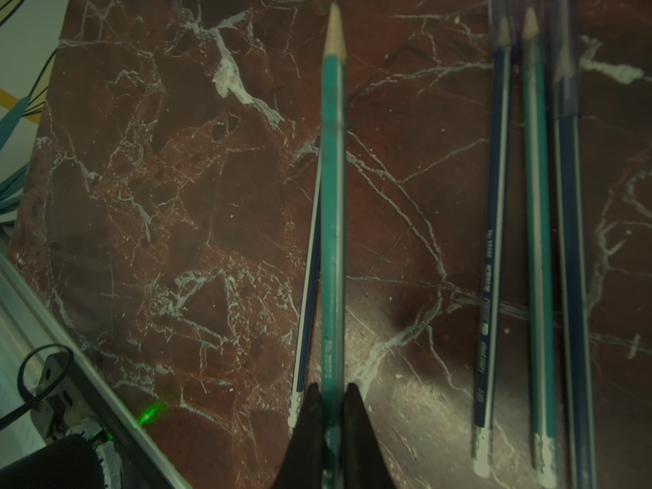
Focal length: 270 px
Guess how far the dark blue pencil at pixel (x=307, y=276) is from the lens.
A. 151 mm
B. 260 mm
A
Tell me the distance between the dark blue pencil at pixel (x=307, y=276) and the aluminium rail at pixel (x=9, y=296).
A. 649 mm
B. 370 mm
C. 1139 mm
B
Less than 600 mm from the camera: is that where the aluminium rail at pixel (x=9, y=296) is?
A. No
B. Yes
B
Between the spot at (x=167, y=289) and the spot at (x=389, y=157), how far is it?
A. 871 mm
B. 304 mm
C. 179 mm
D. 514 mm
C
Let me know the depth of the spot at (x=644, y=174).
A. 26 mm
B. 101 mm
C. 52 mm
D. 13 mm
B
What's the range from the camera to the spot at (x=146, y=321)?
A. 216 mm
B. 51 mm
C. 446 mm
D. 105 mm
A
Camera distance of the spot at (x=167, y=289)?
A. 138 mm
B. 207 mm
B
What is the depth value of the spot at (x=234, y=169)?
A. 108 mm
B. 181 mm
B
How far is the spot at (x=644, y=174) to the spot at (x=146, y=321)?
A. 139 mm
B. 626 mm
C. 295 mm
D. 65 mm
C
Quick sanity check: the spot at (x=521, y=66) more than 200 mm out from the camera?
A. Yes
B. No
B
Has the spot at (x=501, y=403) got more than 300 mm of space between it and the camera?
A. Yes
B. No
B
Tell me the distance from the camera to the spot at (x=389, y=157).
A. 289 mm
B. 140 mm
B
